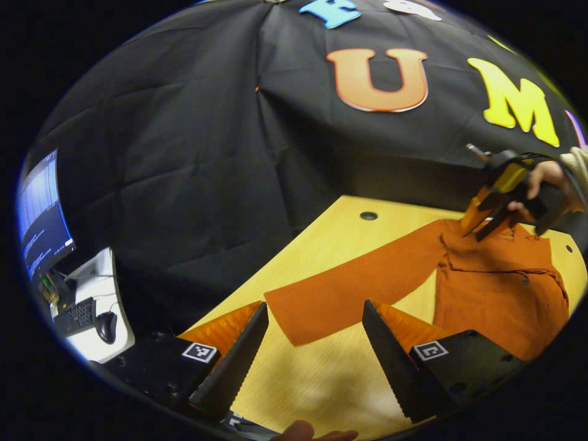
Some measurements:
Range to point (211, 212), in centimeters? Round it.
66
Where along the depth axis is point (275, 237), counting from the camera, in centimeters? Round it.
81
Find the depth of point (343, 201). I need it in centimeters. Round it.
70
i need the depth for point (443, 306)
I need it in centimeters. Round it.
21
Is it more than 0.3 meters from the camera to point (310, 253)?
Yes
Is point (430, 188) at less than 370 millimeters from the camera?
No
